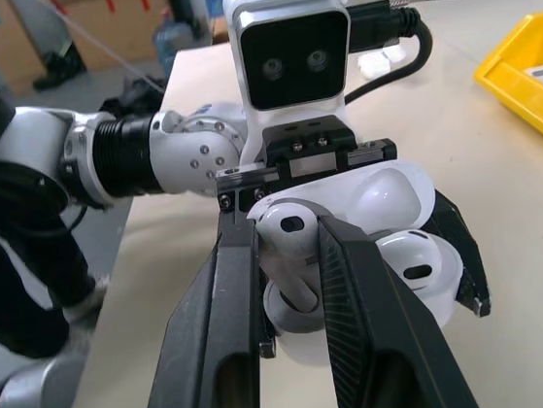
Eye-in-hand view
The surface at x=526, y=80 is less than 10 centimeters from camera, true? no
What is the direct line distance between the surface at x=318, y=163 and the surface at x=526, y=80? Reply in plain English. roughly 29.4 centimeters
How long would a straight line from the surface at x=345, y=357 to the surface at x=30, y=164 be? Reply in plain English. approx 24.3 centimeters
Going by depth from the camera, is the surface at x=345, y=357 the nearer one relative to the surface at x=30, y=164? yes
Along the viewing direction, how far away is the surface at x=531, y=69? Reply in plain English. 37.6 centimeters from the camera.
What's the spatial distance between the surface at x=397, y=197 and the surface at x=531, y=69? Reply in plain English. Approximately 36.7 centimeters.
